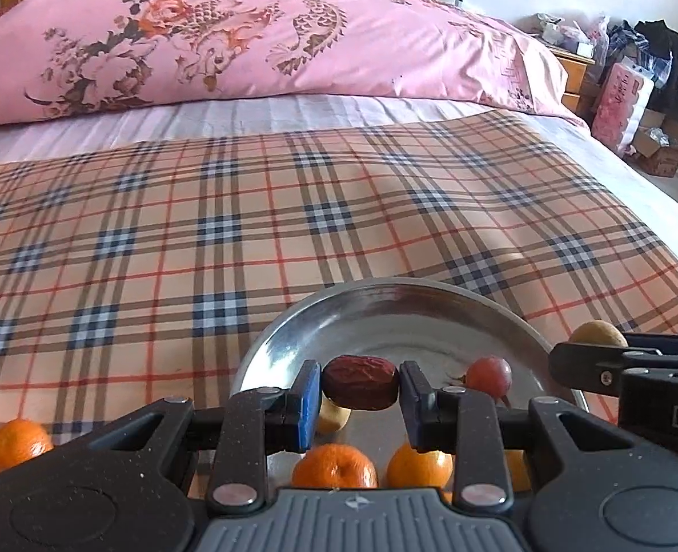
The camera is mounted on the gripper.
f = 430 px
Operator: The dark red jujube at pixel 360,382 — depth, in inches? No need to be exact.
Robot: 5 in.
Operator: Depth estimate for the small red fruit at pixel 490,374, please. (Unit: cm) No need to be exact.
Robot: 25 cm.
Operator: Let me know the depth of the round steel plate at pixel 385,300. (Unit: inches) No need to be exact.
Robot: 11 in.
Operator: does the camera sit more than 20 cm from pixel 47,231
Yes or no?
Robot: Yes.
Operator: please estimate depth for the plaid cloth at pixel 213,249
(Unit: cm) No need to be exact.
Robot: 34 cm.
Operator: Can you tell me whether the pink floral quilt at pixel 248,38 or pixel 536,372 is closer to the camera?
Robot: Pixel 536,372.
